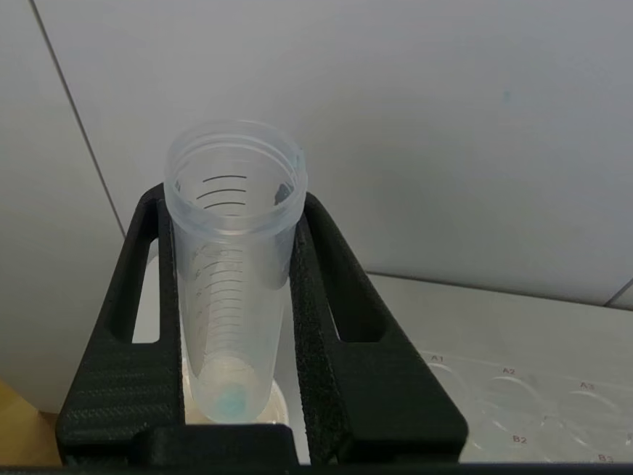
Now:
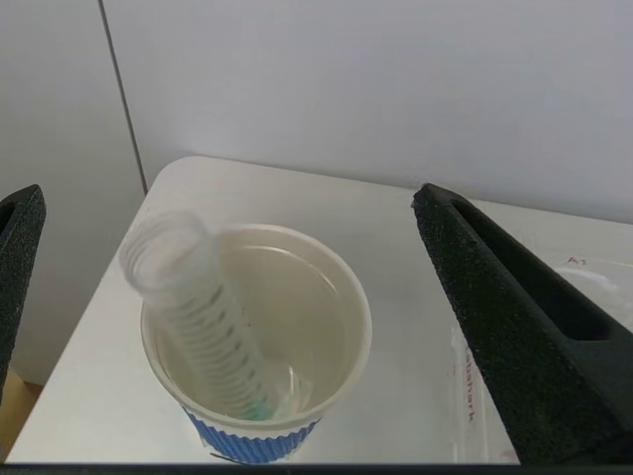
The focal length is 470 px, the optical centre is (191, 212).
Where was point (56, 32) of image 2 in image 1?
[57, 166]
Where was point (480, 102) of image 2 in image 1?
[387, 215]
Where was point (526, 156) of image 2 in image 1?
[430, 248]
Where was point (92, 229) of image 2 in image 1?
[95, 296]
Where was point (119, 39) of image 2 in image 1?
[108, 171]
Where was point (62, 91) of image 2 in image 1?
[64, 203]
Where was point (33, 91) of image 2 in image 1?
[40, 203]
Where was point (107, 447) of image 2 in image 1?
out of view
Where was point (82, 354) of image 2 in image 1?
hidden
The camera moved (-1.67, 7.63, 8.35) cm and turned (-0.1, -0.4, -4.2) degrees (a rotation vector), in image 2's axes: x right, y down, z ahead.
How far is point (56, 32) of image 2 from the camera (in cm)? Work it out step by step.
In image 1: (57, 166)
Lens distortion: small
Corrected for the turn = (57, 166) rotated by (0.1, 0.4, 4.2) degrees = (64, 156)
Shift in y = 156 - 32 = 124 px
Pixels from centre = 156 - 212 = -56 px
Depth = (focal length * move down - pixels from centre * move ahead) / shift = (470 * 7.63 - (-56) * 8.35) / 124 = (3586.1 - (-467.6)) / 124 = 4053.7 / 124 = 32.7 cm
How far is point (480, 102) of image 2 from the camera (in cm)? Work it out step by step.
In image 1: (387, 215)
Lens distortion: small
Corrected for the turn = (387, 215) rotated by (0.1, 0.4, 4.2) degrees = (390, 229)
Shift in y = 229 - 102 = 127 px
Pixels from centre = 229 - 212 = 17 px
Depth = (focal length * move down - pixels from centre * move ahead) / shift = (470 * 7.63 - 17 * 8.35) / 127 = (3586.1 - 141.95) / 127 = 3444.15 / 127 = 27.1 cm
